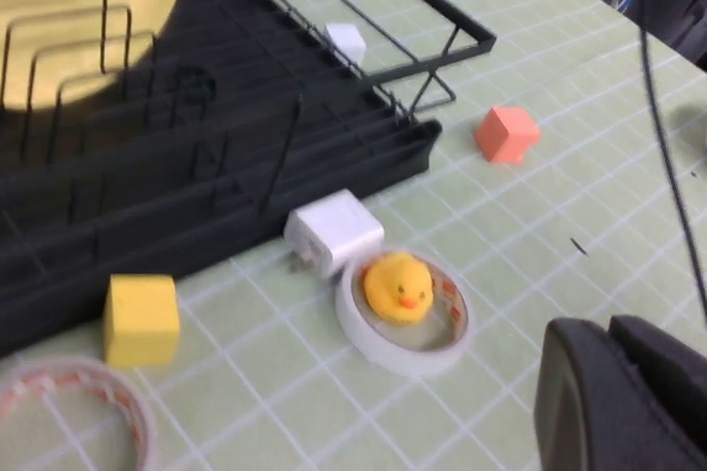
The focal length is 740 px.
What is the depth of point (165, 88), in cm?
59.3
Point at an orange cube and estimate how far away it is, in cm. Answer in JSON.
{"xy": [506, 132], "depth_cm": 66.1}
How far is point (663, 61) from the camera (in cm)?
92.6
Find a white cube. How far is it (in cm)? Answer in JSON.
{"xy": [331, 231], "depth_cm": 52.7}
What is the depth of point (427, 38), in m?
0.813
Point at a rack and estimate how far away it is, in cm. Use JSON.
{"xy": [243, 120], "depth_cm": 42.3}
